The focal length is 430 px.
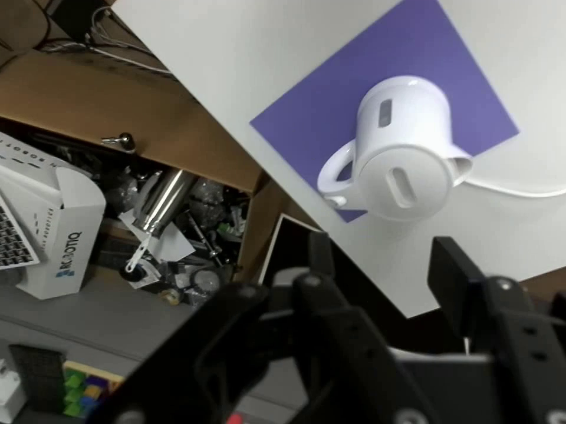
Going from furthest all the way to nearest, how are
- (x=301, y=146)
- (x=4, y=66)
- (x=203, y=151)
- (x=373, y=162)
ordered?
(x=4, y=66)
(x=203, y=151)
(x=301, y=146)
(x=373, y=162)

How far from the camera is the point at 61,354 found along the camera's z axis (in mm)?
1250

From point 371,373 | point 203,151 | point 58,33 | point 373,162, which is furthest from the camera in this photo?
point 58,33

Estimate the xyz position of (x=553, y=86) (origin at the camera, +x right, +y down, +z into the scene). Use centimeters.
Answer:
(36.8, -17.0, 57.1)

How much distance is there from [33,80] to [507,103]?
1184 mm

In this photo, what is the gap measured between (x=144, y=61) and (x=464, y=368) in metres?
1.55

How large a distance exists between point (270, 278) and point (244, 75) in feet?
2.96

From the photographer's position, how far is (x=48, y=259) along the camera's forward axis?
3.999 feet

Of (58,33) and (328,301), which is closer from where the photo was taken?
(328,301)

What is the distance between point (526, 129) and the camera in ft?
2.02

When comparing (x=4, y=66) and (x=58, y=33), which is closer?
(x=58, y=33)

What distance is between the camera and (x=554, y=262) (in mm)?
752

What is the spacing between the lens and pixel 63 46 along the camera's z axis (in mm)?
1495

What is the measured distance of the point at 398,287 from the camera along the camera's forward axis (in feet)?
2.88

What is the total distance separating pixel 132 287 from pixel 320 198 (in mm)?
870

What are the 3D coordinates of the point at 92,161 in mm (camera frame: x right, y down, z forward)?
(-494, -132, 1154)

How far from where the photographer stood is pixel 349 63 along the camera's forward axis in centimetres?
61.4

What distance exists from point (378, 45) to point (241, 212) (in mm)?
802

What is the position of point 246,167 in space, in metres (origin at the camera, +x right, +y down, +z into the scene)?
(-0.095, -0.119, 1.156)

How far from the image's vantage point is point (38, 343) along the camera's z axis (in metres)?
1.26

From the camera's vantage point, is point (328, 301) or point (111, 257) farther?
point (111, 257)

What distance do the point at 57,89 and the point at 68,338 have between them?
0.70m

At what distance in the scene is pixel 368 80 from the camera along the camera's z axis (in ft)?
2.04
